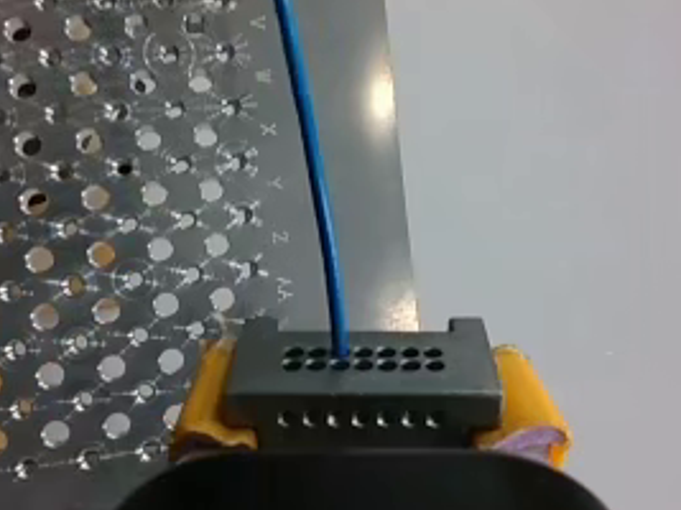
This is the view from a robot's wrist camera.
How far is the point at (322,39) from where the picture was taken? 28.9 cm.
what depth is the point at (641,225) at 32.4 cm.
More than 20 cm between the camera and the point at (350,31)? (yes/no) Yes.
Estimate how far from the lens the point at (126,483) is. 26.7 cm.
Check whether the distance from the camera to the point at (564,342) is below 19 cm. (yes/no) No.
